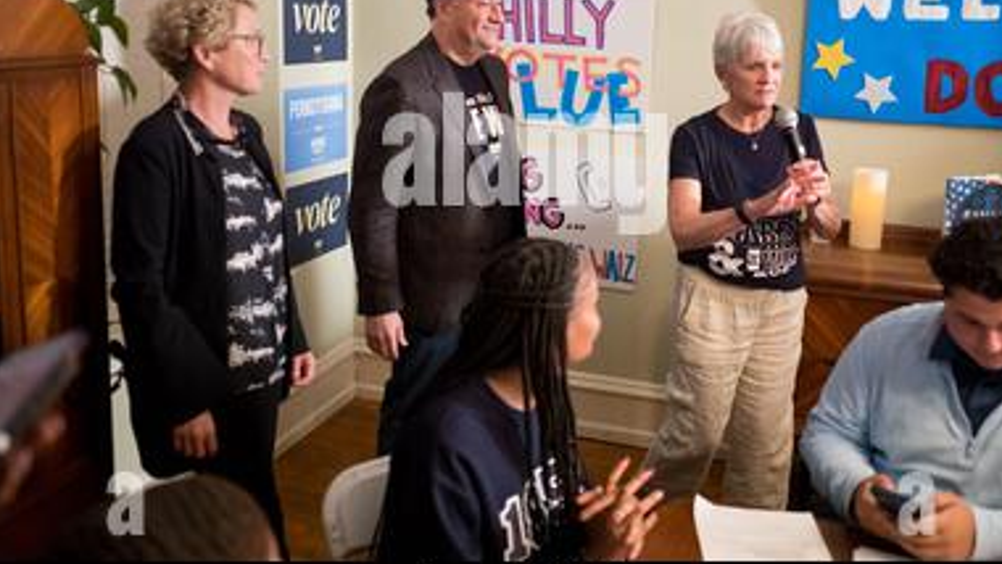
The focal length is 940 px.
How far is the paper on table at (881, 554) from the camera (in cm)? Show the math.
Opposite edges: (850, 557), (912, 560)
Physical span ≈ 7.7 cm
Span in pixels = √((912 - 850)² + (560 - 557)²) = 62 px
Distance from the camera = focal length · physical span / span in pixels = 940 · 7.7 / 62 = 116.7 cm
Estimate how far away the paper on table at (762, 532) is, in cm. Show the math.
Opposite edges: (694, 528), (820, 528)
Physical span ≈ 16.5 cm
Span in pixels = 820 - 694 = 126 px
Distance from the camera = focal length · physical span / span in pixels = 940 · 16.5 / 126 = 123.1 cm
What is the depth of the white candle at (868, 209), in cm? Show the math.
Opposite edges: (872, 167), (864, 250)
Physical span ≈ 23.5 cm
Span in pixels = √((872 - 864)² + (250 - 167)²) = 83 px
Distance from the camera = focal length · physical span / span in pixels = 940 · 23.5 / 83 = 266.1 cm
